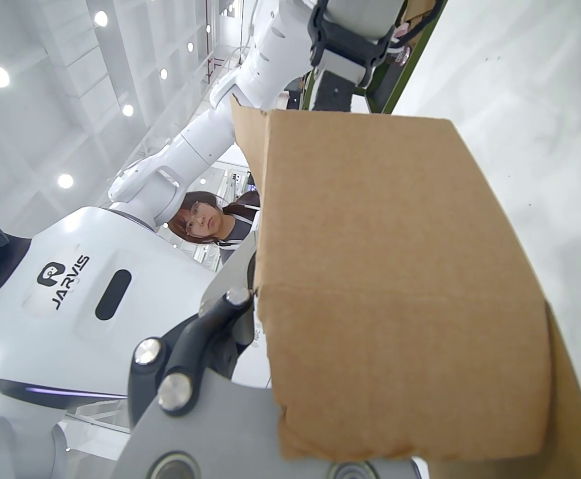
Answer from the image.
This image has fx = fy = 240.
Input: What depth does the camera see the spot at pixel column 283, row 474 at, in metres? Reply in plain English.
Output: The camera is separated from the spot at pixel column 283, row 474 by 0.048 m.
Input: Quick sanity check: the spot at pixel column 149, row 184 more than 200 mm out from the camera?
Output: Yes.
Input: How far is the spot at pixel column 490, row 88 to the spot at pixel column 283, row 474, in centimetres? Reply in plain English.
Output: From the spot at pixel column 490, row 88 to the spot at pixel column 283, row 474 it is 42.4 cm.
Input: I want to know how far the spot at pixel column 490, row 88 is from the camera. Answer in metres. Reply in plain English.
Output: Looking through the camera, the spot at pixel column 490, row 88 is about 0.287 m away.
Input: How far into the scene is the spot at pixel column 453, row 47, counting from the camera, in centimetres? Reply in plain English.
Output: Along the camera's viewing axis, the spot at pixel column 453, row 47 is 35.6 cm out.
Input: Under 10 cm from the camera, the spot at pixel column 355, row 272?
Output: Yes.
